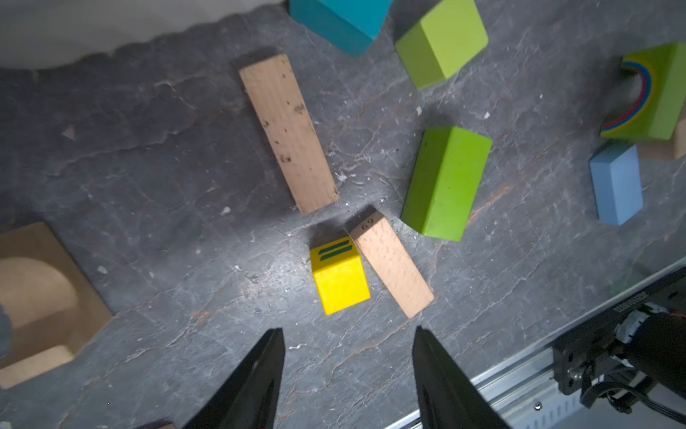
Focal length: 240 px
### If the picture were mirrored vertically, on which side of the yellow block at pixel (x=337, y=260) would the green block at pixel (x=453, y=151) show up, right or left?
right

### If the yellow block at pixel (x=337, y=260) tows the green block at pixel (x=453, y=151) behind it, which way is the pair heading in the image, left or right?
left

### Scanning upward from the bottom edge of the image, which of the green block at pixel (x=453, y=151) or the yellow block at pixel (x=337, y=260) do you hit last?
the green block

